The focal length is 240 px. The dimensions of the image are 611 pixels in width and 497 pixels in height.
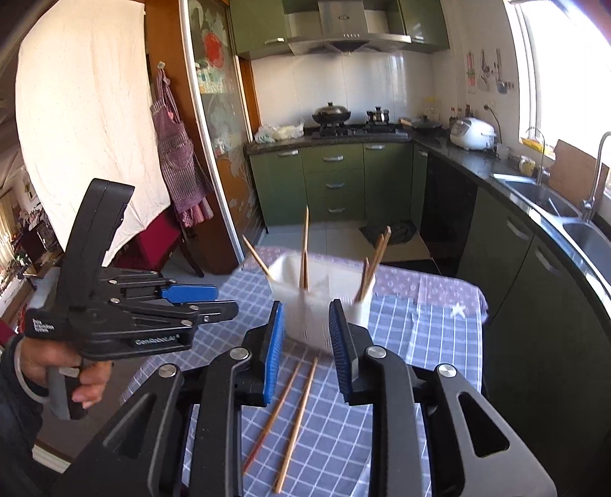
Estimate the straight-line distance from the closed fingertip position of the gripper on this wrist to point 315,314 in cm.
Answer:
19.0

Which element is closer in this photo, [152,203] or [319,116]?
[152,203]

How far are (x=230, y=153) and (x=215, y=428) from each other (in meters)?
1.617

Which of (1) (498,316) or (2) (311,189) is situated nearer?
(1) (498,316)

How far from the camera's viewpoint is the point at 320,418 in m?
0.284

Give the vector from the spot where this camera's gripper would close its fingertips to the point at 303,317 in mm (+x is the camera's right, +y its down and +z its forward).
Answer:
(-2, 59, 207)

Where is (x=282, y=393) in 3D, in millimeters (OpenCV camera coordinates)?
(-34, 225, 325)

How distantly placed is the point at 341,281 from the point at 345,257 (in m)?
1.408

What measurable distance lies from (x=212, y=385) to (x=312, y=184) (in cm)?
183.9

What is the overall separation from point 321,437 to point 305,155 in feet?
5.616

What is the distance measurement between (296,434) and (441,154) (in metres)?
1.393

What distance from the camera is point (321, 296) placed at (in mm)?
283

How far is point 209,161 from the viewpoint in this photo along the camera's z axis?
1154 millimetres

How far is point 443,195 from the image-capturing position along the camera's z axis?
118.0 cm

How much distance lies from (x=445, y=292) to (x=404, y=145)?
147.2 centimetres

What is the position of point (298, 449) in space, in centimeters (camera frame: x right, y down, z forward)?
(-0.7, 27.8, 24.7)

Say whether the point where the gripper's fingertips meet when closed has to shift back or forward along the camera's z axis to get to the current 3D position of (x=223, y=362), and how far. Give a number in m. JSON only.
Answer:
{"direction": "back", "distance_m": 0.056}

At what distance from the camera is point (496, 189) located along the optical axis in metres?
0.657

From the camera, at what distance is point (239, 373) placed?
0.242 feet

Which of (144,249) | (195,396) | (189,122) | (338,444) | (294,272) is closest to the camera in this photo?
(195,396)

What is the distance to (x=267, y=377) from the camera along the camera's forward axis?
0.074 meters

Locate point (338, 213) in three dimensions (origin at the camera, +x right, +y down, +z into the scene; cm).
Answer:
(29.1, -32.6, 195.2)

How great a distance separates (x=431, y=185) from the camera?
4.352ft

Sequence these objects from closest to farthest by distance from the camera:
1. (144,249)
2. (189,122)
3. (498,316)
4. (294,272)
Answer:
(294,272), (498,316), (189,122), (144,249)

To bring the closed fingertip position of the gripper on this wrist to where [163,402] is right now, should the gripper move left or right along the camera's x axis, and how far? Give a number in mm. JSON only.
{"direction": "left", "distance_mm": 43}

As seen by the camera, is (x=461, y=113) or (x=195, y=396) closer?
(x=195, y=396)

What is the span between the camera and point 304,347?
1.295 ft
